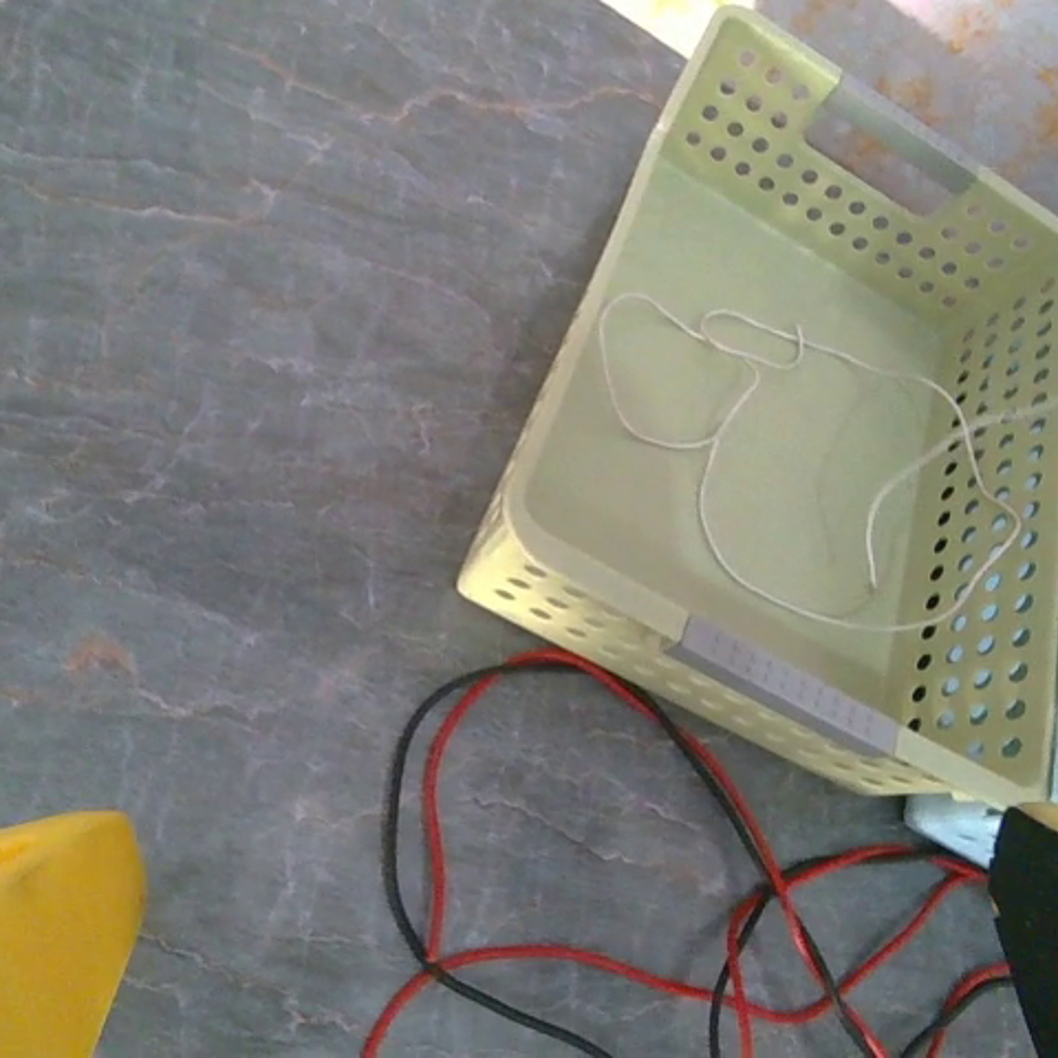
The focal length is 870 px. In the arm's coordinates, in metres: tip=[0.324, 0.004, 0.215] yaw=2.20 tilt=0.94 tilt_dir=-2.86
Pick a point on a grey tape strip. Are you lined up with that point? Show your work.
Grey tape strip: pixel (724, 655)
Where the gripper would land if lowered straight down: (292, 887)
Error right in the image ≈ 0.104 m
Error up in the image ≈ 0.061 m
Image right, in the arm's axes = (cos(yaw), sin(yaw)) = (cos(2.20), sin(2.20)) = (-0.589, 0.808)
Image up, in the arm's axes = (-sin(yaw), cos(yaw)) = (-0.808, -0.589)
Move = error right * image right + error up * image up = 0.104 * (-0.589, 0.808) + 0.061 * (-0.808, -0.589) = (-0.111, 0.048) m
Target = tip + move = (0.324, 0.004) + (-0.111, 0.048) = (0.213, 0.052) m
Distance to move = sqrt((-0.111)^2 + 0.048^2) = 0.121 m
Lined up (within 0.02 m)? 0.121 >= 0.02, so no
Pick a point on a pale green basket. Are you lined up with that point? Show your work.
Pale green basket: pixel (743, 219)
Where the gripper would land if lowered straight down: (292, 887)
Error right in the image ≈ 0.192 m
Error up in the image ≈ 0.322 m
Image right, in the arm's axes = (cos(yaw), sin(yaw)) = (cos(2.20), sin(2.20)) = (-0.589, 0.808)
Image up, in the arm's axes = (-sin(yaw), cos(yaw)) = (-0.808, -0.589)
Move = error right * image right + error up * image up = 0.192 * (-0.589, 0.808) + 0.322 * (-0.808, -0.589) = (-0.373, -0.035) m
Target = tip + move = (0.324, 0.004) + (-0.373, -0.035) = (-0.049, -0.031) m
Distance to move = sqrt((-0.373)^2 + (-0.035)^2) = 0.375 m
Lined up (within 0.02 m)? 0.375 >= 0.02, so no
